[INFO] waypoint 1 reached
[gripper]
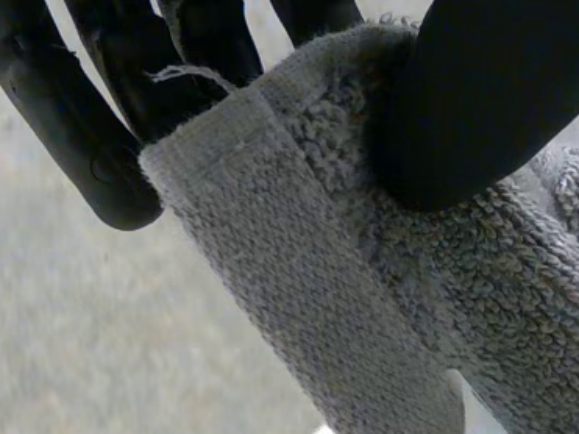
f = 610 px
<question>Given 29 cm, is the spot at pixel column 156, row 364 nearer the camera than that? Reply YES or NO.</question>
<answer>NO</answer>
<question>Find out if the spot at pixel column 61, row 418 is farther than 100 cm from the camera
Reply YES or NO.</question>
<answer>NO</answer>
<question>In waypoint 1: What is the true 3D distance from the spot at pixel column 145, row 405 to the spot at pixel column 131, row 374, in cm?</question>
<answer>3.8</answer>
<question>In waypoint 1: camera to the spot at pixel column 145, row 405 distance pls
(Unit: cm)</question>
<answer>66.3</answer>
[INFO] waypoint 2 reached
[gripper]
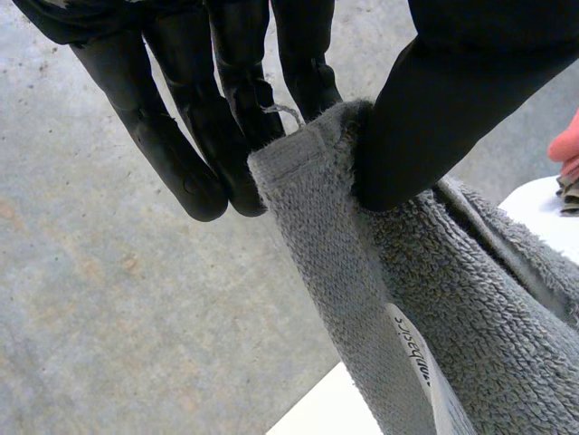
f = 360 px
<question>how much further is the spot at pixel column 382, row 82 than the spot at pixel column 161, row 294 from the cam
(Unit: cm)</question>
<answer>17.9</answer>
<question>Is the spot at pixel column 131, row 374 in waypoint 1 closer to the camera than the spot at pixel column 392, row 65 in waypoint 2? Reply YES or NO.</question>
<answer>YES</answer>
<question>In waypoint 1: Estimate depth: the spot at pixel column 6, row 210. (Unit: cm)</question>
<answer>62.4</answer>
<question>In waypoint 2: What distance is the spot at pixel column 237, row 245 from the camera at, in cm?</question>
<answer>69.1</answer>
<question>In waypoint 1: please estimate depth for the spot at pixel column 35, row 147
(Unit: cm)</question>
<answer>63.7</answer>
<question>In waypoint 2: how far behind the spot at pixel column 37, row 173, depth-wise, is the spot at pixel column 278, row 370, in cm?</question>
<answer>10.0</answer>
